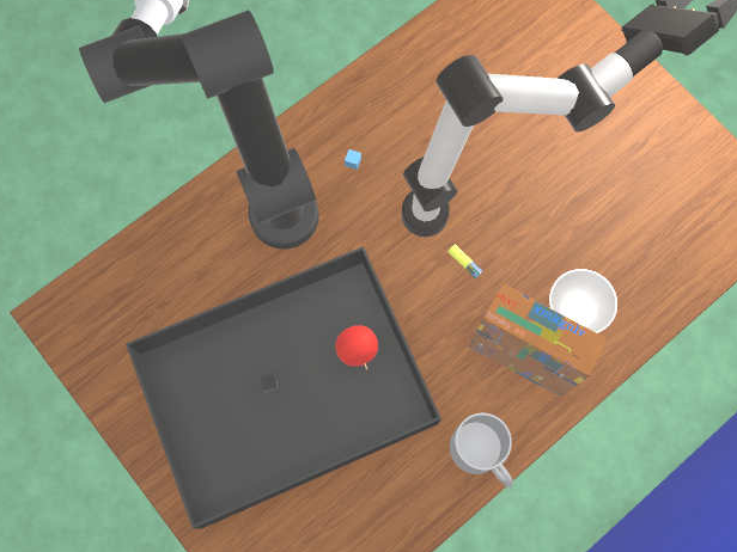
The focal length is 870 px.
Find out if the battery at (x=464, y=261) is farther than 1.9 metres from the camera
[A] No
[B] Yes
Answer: [A] No
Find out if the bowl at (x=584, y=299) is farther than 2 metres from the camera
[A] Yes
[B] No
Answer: [B] No
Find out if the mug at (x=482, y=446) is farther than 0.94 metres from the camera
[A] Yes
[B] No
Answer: [A] Yes
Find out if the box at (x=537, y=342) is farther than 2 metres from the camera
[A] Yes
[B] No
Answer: [B] No
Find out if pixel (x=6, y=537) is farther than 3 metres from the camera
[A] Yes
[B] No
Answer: [B] No
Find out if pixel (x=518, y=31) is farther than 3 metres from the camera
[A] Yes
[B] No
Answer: [B] No
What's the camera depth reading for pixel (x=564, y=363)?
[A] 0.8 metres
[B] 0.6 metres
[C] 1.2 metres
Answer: [C] 1.2 metres
